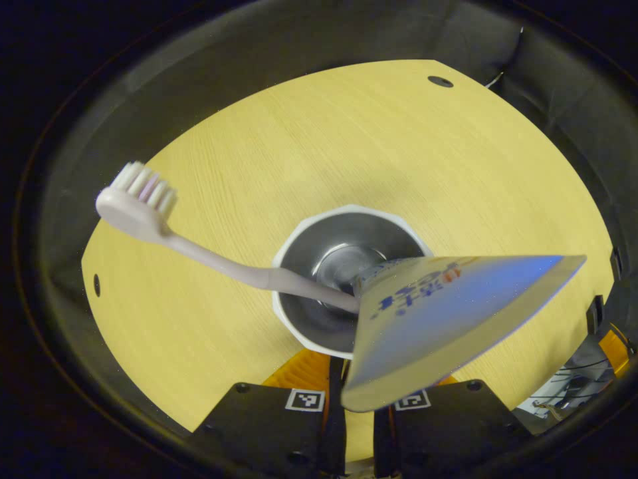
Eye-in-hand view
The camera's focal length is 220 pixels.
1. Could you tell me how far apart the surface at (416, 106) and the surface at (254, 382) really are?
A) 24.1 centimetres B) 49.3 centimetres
B) 49.3 centimetres
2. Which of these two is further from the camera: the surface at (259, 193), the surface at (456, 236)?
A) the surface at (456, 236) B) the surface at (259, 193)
B) the surface at (259, 193)
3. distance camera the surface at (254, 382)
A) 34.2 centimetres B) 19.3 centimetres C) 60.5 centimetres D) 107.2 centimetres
B) 19.3 centimetres
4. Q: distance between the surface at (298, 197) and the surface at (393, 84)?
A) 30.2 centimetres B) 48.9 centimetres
A) 30.2 centimetres
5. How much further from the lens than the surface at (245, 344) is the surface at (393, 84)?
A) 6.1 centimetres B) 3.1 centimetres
A) 6.1 centimetres
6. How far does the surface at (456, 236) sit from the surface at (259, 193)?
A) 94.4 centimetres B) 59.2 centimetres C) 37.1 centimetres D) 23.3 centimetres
D) 23.3 centimetres
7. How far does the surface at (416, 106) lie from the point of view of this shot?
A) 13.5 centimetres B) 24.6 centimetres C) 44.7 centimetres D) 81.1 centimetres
B) 24.6 centimetres
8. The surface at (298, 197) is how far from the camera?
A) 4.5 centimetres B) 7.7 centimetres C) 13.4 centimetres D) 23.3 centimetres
D) 23.3 centimetres
